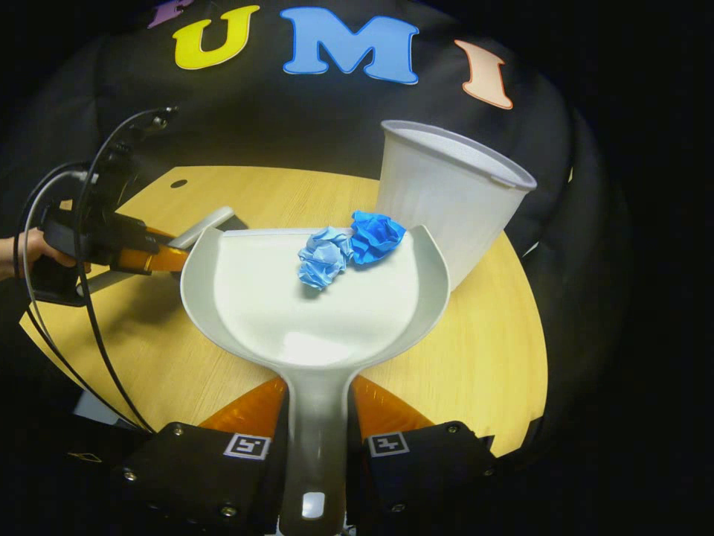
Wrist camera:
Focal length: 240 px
Q: Guess how far the grey dustpan located at (309, 313) is from the lens.
A: 16.7 cm
Q: Compute the depth of pixel (457, 304) in camera coordinates.
A: 33.0 cm
Q: Please identify which of pixel (268, 409) and pixel (167, 345) is nearest the camera.
A: pixel (268, 409)
Q: Estimate the distance between the camera and pixel (427, 348).
A: 27.2 cm
Q: i need the depth for pixel (237, 271)
A: 17.4 cm
Q: Compute the norm of the vector from the grey dustpan located at (309, 313) to pixel (167, 345).
A: 20.6 cm
Q: What's the as-the-crow-flies distance from pixel (268, 409) to pixel (265, 304)?
A: 9.4 cm
Q: How far is pixel (265, 304) from where the picture was taken?
A: 16.6 cm
